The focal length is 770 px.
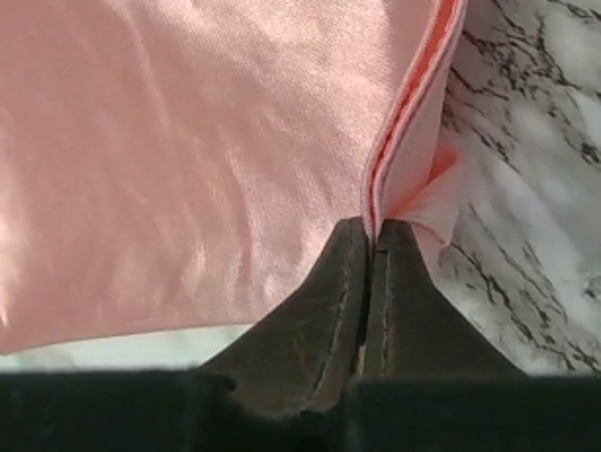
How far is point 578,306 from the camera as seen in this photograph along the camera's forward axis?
0.17 m

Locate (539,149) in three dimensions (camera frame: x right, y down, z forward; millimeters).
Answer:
(51, -16, 158)

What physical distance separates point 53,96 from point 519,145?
0.14 metres

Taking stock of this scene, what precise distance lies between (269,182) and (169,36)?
4.5 cm

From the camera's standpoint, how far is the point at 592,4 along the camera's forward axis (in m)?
0.14

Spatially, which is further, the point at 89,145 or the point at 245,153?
the point at 89,145

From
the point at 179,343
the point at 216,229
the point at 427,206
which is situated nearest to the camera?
the point at 427,206

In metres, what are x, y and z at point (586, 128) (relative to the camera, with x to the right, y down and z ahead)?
(0.058, -0.020, 0.150)

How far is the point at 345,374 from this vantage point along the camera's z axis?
0.08 meters

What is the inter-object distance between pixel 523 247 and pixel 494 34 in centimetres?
5.1

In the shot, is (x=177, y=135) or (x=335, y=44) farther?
(x=177, y=135)

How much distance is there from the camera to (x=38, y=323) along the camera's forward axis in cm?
29.5

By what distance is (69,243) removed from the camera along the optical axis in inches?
10.41

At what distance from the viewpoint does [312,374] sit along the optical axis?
0.262 feet

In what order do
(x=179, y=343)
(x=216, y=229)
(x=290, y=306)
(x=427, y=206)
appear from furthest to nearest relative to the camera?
(x=179, y=343)
(x=216, y=229)
(x=427, y=206)
(x=290, y=306)

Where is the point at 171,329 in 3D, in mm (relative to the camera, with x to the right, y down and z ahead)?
(-40, 32, 258)

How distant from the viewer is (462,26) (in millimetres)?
151

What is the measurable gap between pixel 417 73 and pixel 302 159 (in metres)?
0.05

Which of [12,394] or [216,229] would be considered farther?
[216,229]

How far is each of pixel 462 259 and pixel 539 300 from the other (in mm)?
20

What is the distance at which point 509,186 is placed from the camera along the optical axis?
167 mm

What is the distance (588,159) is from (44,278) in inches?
7.76

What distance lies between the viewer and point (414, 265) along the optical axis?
0.12 meters
